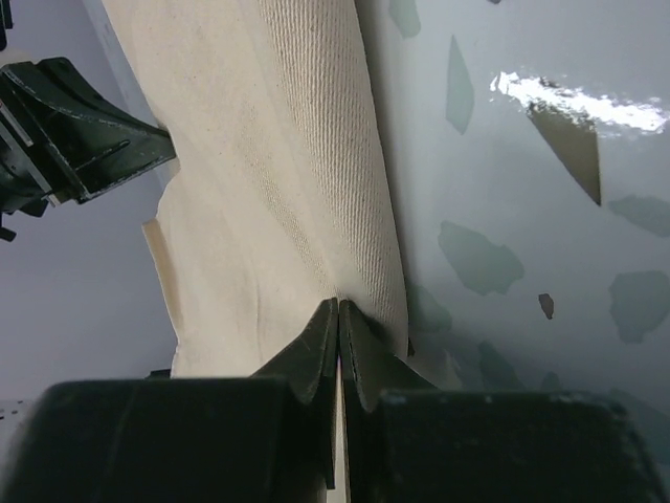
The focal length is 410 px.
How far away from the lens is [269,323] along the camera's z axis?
7.92 inches

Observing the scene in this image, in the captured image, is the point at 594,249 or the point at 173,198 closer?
the point at 594,249

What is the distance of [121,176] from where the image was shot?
1.028 ft

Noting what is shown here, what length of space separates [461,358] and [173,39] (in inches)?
7.05

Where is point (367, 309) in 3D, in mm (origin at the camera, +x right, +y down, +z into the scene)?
(7, 15, 121)

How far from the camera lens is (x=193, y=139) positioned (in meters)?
0.214

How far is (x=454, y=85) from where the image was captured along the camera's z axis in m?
0.072

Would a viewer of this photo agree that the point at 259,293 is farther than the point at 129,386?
Yes

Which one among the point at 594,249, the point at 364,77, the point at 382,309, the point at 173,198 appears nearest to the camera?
the point at 594,249

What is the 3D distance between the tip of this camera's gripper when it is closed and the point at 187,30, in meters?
0.125

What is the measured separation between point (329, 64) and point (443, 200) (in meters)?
0.040

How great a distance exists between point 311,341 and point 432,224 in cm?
4.0

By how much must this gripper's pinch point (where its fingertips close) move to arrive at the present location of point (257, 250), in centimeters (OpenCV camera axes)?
(-3.9, -2.1, 4.4)

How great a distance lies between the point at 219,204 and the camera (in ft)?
0.728

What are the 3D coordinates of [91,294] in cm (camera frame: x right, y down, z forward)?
(-46.6, 6.8, 75.4)

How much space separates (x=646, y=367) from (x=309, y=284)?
0.112 m

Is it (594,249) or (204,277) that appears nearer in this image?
(594,249)

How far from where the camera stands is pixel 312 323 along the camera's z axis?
0.380 feet

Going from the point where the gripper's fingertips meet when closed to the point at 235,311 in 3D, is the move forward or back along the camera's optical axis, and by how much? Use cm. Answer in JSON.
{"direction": "forward", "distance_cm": 9.1}

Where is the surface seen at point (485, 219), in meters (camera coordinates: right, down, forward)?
(0.027, -0.007, 0.080)

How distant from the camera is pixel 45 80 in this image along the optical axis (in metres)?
0.289

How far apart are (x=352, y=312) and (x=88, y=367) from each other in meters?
0.897

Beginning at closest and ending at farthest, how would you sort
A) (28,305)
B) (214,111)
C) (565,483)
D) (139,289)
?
(565,483) → (214,111) → (28,305) → (139,289)

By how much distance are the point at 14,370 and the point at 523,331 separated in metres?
0.931

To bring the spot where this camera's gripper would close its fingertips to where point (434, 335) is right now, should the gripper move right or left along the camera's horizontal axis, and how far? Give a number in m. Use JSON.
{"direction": "right", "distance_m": 0.027}

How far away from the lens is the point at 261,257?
7.56 inches

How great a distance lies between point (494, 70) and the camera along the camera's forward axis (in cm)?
6.4
